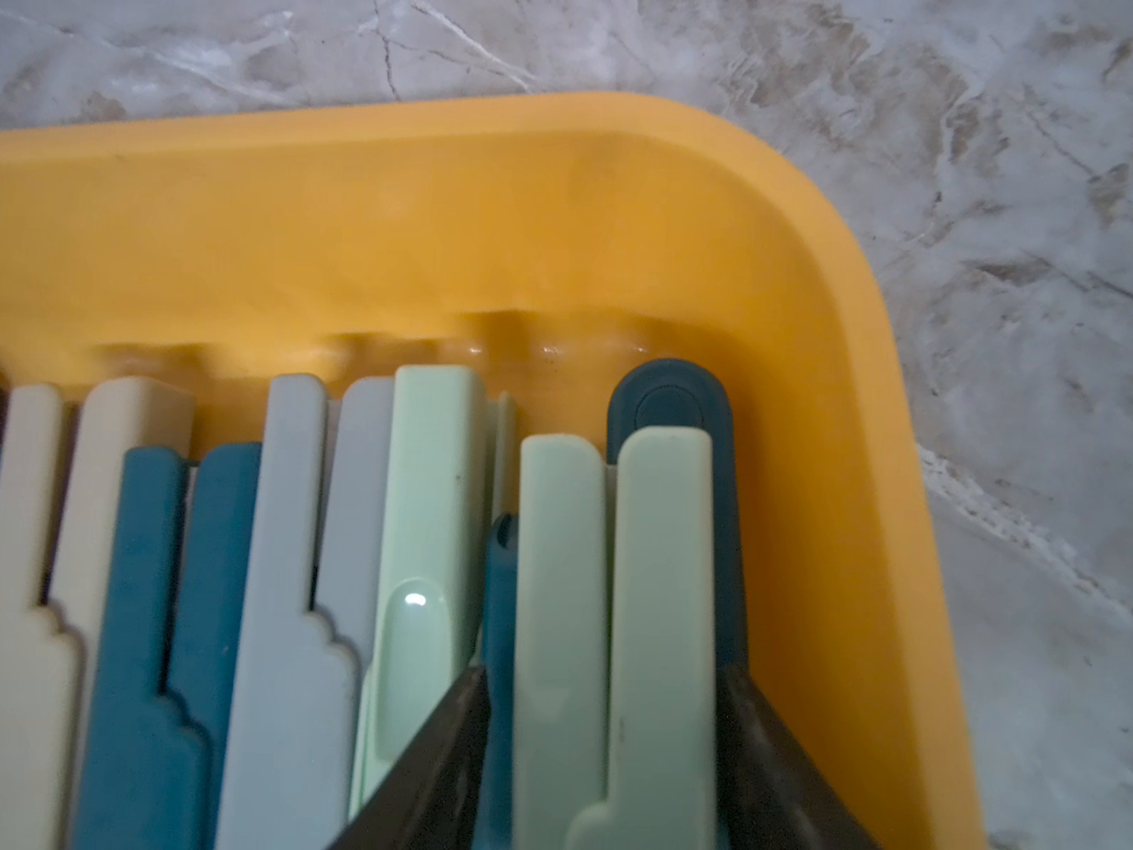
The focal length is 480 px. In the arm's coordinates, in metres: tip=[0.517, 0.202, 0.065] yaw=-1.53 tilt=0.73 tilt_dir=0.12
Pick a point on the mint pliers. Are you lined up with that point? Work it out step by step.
Mint pliers: at (663, 553)
Going straight down, the gripper lands at: (607, 693)
Error right in the picture ≈ 0.011 m
Error up in the picture ≈ 0.025 m
Picture right, in the arm's axes = (cos(yaw), sin(yaw)) = (cos(-1.53), sin(-1.53)) = (0.041, -0.999)
Picture up, in the arm's axes = (-sin(yaw), cos(yaw)) = (0.999, 0.041)
Move = error right × picture right + error up × picture up = 0.011 × (0.041, -0.999) + 0.025 × (0.999, 0.041) = (0.025, -0.010) m
Target = tip + move = (0.517, 0.202) + (0.025, -0.010) = (0.542, 0.192) m
Distance to move = √(0.025² + (-0.010)²) = 0.027 m
Lined up (within 0.02 m)? 0.027 ≥ 0.02, so no
